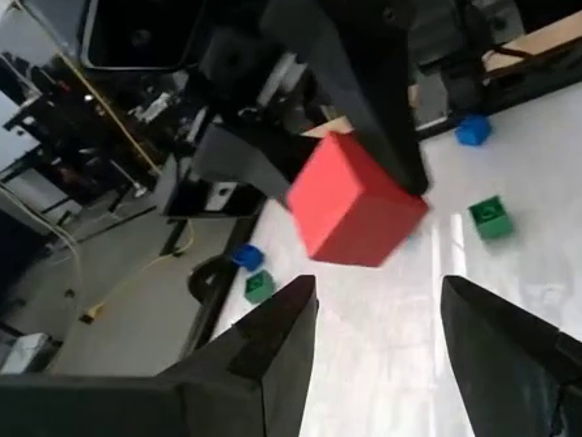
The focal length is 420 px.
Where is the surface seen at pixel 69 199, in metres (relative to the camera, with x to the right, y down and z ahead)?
(-2.231, -0.191, 4.494)

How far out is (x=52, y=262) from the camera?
4.593 m

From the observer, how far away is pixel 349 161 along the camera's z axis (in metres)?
0.125

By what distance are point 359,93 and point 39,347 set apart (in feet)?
11.639

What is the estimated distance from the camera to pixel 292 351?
7.9cm

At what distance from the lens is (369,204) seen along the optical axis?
120mm

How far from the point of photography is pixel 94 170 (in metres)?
2.621

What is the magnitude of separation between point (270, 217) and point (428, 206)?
560 mm

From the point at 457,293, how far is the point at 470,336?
0.010 meters

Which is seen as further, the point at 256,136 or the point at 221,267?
the point at 221,267

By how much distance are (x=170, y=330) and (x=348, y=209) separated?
7.976 ft

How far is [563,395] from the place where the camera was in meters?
0.053

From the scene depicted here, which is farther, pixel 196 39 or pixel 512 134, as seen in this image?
pixel 512 134

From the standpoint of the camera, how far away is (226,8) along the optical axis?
0.167 m

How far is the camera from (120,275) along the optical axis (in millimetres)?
3301

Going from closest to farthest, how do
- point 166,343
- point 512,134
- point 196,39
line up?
1. point 196,39
2. point 512,134
3. point 166,343

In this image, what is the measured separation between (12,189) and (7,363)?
5.806 ft

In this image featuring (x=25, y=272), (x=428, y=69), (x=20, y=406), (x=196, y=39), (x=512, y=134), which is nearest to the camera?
(x=20, y=406)

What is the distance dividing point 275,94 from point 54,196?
15.835 feet

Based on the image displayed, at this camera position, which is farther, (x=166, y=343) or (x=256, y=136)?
(x=166, y=343)

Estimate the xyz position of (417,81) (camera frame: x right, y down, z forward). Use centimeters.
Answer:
(20.0, -21.4, 65.1)

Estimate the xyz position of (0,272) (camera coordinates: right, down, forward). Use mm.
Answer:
(-2631, 496, 4061)

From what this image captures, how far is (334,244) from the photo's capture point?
0.129 metres
